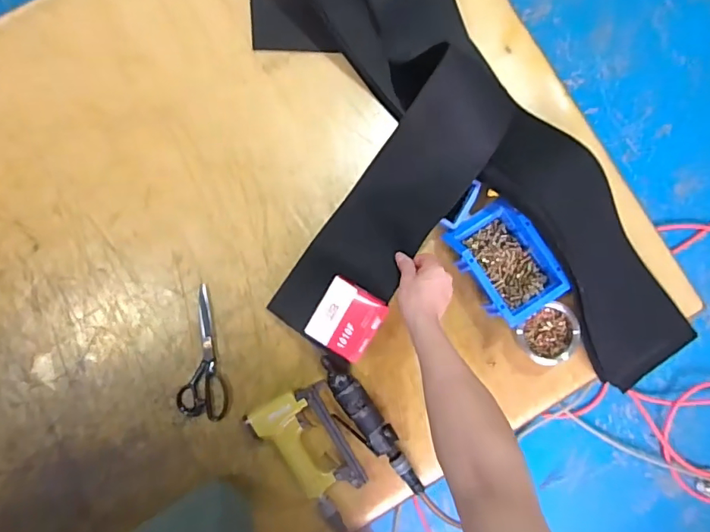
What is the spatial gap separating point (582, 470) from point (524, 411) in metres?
0.754

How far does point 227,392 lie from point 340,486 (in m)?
0.238

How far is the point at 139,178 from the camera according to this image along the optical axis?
854 millimetres

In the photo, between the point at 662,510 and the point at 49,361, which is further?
the point at 662,510

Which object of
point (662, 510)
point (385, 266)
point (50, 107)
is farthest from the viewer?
point (662, 510)

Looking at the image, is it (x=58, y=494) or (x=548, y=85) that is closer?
(x=58, y=494)

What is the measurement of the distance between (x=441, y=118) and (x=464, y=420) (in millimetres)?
442

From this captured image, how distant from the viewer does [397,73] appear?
0.871 m

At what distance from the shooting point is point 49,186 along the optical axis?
847 mm

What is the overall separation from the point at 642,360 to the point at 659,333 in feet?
0.188

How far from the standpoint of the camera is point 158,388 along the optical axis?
0.834m

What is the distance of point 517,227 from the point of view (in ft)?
2.756

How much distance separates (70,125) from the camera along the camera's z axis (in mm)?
847

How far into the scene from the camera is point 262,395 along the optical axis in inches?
32.84

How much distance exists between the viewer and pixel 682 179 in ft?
4.976

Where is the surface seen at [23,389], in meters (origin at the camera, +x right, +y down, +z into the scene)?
(-0.546, 0.203, 0.826)

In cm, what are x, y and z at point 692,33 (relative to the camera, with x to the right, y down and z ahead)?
(106.3, -73.1, 157.8)

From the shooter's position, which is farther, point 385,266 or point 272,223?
point 272,223

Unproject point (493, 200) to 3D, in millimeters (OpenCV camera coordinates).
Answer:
(235, -111, 852)

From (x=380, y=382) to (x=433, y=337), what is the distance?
0.242 m

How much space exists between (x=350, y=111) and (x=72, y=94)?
18.58 inches

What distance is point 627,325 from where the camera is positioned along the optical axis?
34.17 inches

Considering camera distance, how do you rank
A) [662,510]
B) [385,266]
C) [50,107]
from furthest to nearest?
[662,510] > [50,107] > [385,266]
